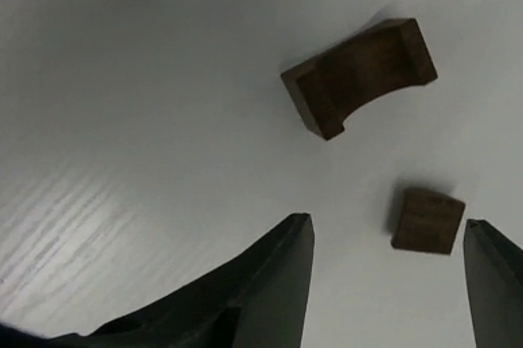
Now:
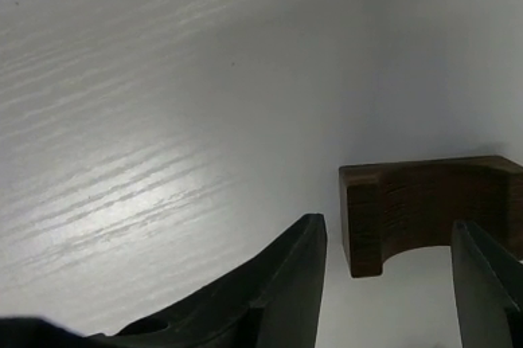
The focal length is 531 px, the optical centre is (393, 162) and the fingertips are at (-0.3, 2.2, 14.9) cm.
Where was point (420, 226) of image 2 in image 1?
[356, 88]
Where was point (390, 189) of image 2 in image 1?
[324, 72]
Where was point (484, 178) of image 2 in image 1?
[383, 37]
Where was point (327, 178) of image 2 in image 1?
[275, 84]
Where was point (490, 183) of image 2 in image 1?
[388, 39]
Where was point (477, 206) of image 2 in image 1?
[387, 59]
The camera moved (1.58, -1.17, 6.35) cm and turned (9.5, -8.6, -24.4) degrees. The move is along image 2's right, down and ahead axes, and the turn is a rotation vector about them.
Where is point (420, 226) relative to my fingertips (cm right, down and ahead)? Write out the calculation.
Same point in image 1: (356, 88)
Lens distortion: small
With the camera's turn undone = (356, 88) rotated by (-9.5, 8.6, 24.4) degrees = (449, 182)
Parallax in y = 182 − 226 = -44 px
Pixels from centre = 182 − 162 = 20 px
Depth = (focal length × move down − pixels from centre × move ahead) / parallax = (531 × (-1.17) − 20 × 6.35) / (-44) = (-621.27 − 127) / (-44) = -748.27 / (-44) = 17.0 cm
Right of the camera = (x − centre x) × depth / focal length = (420 − 393) × 17.0 / 531 = 0.9 cm
Down from the camera = (y − centre y) × depth / focal length = (226 − 162) × 17.0 / 531 = 2.0 cm
From the fingertips = (right, down, depth) − fingertips = (0.9, 2.0, 17.0) − (-0.3, 2.2, 14.9) = (1.2, -0.2, 2.1) cm
Between the fingers? maybe
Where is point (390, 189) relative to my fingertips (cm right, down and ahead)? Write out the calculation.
Same point in image 1: (324, 72)
Lens distortion: small
With the camera's turn undone = (324, 72) rotated by (-9.5, 8.6, 24.4) degrees = (426, 155)
Parallax in x = 426 − 390 = 36 px
Pixels from centre = 426 − 393 = 33 px
Depth = (focal length × move right − pixels from centre × move ahead) / parallax = (531 × 1.58 − 33 × 6.35) / 36 = (838.98 − 209.55) / 36 = 629.43 / 36 = 17.5 cm
Right of the camera = (x − centre x) × depth / focal length = (390 − 393) × 17.5 / 531 = -0.1 cm
Down from the camera = (y − centre y) × depth / focal length = (189 − 162) × 17.5 / 531 = 0.9 cm
From the fingertips = (right, down, depth) − fingertips = (-0.1, 0.9, 17.5) − (-0.3, 2.2, 14.9) = (0.2, -1.3, 2.6) cm
Between the fingers? no
